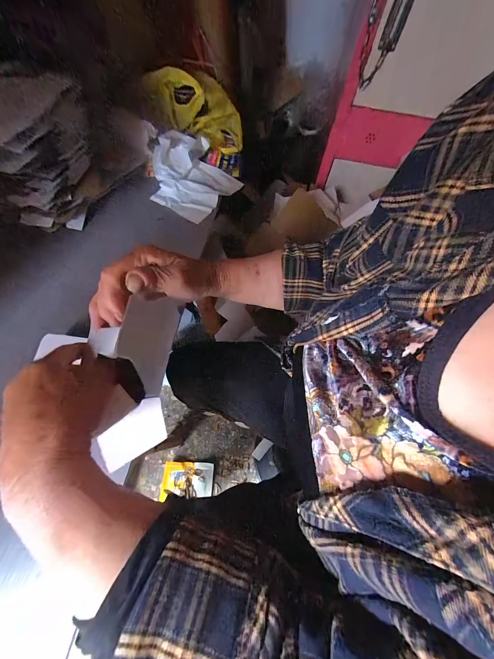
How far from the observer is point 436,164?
0.513ft

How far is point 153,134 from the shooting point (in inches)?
22.48

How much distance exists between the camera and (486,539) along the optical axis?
90 millimetres

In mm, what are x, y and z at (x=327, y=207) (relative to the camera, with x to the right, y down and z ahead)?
(223, -340, 704)

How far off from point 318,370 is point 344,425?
46 millimetres

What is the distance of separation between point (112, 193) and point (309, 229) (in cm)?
49.9

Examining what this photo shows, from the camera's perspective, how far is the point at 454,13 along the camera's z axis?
585mm

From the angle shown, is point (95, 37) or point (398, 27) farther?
point (398, 27)

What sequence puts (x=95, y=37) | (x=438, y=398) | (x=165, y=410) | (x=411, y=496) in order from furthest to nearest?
(x=165, y=410)
(x=95, y=37)
(x=438, y=398)
(x=411, y=496)

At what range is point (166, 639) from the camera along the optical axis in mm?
126

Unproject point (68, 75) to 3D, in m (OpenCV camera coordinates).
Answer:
(-0.318, -0.453, 0.451)

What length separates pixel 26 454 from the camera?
0.153m

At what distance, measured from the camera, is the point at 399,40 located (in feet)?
1.887

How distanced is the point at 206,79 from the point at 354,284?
0.685 metres

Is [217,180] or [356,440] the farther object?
[217,180]

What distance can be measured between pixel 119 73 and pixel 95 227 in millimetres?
285

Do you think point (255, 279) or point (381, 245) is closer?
point (381, 245)

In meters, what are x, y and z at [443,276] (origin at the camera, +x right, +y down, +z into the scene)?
(0.114, -0.031, 0.146)

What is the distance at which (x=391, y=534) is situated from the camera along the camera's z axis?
0.119 metres

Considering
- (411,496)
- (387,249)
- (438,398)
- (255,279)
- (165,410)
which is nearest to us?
(411,496)

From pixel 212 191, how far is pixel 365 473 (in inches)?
21.71

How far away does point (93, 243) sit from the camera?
1.729 feet

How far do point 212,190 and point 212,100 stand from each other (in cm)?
27.6
